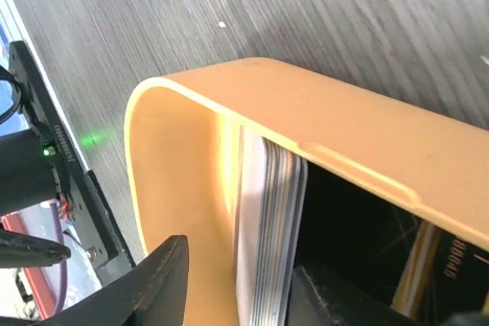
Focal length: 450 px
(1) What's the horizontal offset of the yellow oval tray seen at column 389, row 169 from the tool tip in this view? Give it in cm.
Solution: Something like 2.8 cm to the right.
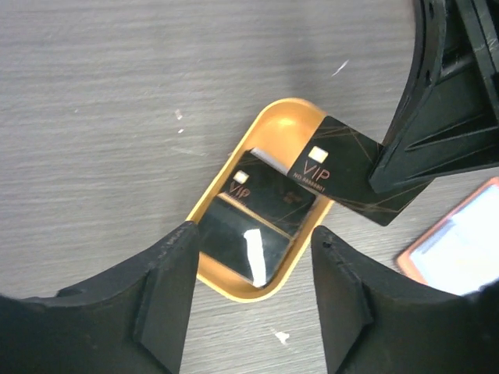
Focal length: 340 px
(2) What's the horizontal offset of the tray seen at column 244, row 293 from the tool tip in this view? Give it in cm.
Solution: Something like 1.1 cm to the left.
